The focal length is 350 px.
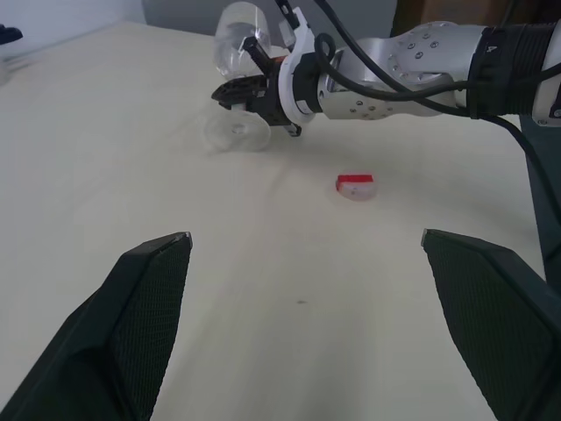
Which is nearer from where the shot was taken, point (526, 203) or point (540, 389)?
point (540, 389)

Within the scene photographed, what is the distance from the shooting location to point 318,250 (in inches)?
10.89

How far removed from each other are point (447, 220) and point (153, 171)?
287 mm

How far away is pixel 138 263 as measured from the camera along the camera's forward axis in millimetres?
73

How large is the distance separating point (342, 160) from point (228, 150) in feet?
0.411

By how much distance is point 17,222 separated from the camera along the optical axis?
11.51 inches

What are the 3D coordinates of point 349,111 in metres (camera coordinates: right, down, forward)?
(0.060, -0.088, 0.304)

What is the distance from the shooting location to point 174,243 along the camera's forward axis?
9.1cm

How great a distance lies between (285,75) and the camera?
31.0cm

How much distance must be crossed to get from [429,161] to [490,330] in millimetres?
332

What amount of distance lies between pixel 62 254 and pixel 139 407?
24.5cm

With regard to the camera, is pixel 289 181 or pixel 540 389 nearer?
pixel 540 389

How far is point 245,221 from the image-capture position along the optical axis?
30.1 centimetres

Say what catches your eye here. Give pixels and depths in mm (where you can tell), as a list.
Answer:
- wine glass (238,34)
- red cap (356,185): 339 mm

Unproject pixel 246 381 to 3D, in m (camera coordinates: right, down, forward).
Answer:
(-0.020, 0.099, 0.198)

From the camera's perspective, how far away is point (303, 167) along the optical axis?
362 mm

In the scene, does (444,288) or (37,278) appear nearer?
(444,288)

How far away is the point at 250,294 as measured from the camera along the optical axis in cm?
24.3
